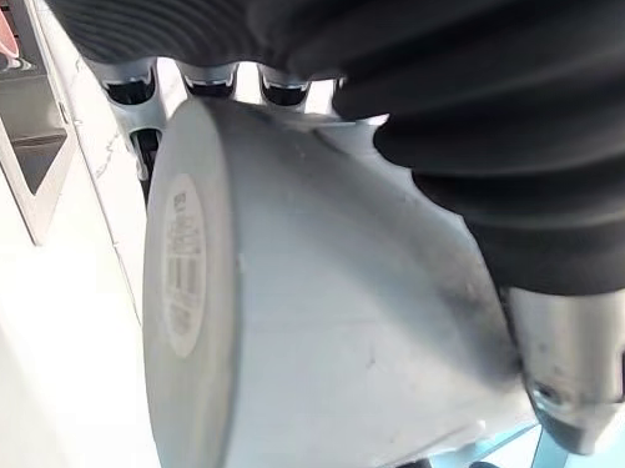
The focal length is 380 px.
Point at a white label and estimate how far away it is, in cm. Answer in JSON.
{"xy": [186, 246], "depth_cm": 8.9}
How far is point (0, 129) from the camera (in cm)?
24.1
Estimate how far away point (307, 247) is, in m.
0.073
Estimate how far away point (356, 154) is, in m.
0.082
